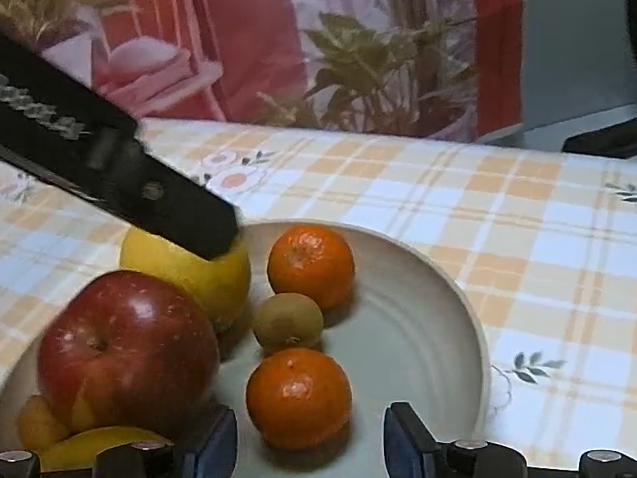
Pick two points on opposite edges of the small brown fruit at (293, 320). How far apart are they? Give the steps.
Real size ≈ 2.8 cm
Edges: (252, 328), (322, 315)
Apparent size = √((322 − 252)² + (328 − 315)²) = 71 px
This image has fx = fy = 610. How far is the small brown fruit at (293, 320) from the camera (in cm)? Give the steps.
Distance from the camera = focal length × real size ÷ apparent size = 610 × 2.8 ÷ 71 = 24.1 cm
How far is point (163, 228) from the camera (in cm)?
16.0
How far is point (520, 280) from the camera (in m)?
0.269
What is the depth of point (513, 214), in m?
0.310
